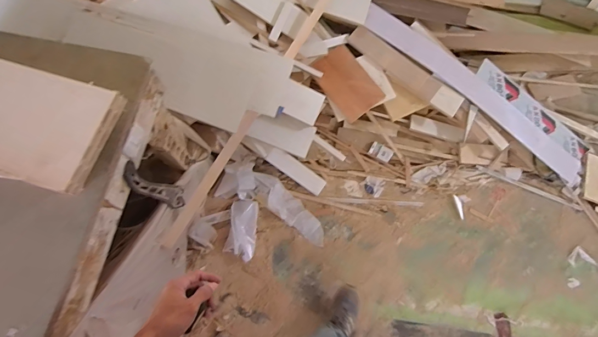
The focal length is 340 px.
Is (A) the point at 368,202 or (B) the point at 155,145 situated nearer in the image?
(B) the point at 155,145

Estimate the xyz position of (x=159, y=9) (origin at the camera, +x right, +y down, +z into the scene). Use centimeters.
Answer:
(-52.4, -60.1, 129.0)

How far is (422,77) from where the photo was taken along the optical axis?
1453 millimetres

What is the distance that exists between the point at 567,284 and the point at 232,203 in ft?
4.610

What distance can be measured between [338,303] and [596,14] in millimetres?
1936

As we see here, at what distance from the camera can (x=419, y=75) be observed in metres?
1.454

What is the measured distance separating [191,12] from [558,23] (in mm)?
1772

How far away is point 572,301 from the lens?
1.373 meters

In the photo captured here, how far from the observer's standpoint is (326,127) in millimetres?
1496

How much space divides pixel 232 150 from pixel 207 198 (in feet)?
1.009

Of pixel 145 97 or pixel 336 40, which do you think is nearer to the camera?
pixel 145 97

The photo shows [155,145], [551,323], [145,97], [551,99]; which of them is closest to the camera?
[145,97]

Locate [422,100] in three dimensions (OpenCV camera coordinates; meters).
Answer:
(0.518, -0.287, 1.439)

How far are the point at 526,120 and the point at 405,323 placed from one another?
101.9 cm

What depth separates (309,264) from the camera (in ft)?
4.627

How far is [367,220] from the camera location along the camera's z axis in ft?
4.832

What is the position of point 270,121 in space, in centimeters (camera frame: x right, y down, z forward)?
(-10.5, -17.5, 127.4)

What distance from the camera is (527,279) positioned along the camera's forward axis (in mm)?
1404

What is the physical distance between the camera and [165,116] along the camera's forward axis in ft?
3.338

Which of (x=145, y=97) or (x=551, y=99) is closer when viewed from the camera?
(x=145, y=97)

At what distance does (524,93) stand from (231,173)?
134.1 centimetres

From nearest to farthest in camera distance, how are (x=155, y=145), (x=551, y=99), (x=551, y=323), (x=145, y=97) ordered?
(x=145, y=97), (x=155, y=145), (x=551, y=323), (x=551, y=99)

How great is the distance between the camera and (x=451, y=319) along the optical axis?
1354 mm
